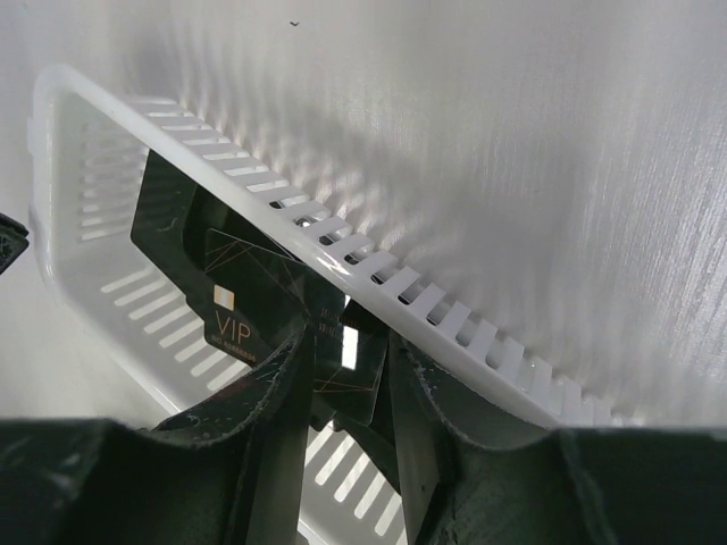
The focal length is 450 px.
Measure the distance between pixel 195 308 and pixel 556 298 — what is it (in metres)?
0.15

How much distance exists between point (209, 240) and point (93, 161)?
0.06 metres

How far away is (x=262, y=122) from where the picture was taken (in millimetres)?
158

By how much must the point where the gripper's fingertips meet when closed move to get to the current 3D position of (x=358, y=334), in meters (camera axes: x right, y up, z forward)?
(0.002, 0.000, 0.006)

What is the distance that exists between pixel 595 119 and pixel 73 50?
210 millimetres

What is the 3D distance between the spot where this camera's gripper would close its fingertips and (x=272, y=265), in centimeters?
4.2

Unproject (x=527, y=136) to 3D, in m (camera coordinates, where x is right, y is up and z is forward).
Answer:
(0.044, 0.037, 0.119)

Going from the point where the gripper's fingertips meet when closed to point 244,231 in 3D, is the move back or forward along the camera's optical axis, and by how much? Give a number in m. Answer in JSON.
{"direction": "forward", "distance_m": 0.020}

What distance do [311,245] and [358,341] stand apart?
0.163 ft

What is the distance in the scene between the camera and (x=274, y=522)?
77 mm

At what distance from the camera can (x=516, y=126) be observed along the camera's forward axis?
0.12m

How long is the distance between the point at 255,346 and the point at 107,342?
0.211 feet

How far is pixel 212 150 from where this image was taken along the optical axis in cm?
14.9

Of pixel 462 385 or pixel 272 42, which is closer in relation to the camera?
pixel 462 385

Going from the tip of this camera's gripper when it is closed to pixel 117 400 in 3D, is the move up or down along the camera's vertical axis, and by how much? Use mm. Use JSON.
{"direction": "down", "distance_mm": 61}

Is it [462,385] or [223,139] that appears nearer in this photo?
[462,385]

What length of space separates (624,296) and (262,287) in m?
0.12

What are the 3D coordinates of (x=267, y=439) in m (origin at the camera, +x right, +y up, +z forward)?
(-0.015, -0.025, 0.069)

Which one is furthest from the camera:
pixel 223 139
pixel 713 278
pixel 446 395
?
pixel 223 139

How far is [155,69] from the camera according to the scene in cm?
17.3

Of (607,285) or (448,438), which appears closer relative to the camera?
(448,438)

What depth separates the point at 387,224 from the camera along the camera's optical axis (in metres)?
0.15

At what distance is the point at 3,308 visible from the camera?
32.4cm

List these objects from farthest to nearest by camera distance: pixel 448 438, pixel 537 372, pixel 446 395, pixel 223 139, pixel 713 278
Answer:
pixel 223 139 > pixel 537 372 > pixel 713 278 > pixel 446 395 > pixel 448 438

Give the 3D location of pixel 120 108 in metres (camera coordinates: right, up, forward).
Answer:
(-0.075, 0.052, 0.137)

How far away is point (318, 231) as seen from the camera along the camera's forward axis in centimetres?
12.7

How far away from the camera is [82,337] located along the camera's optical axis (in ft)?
0.92
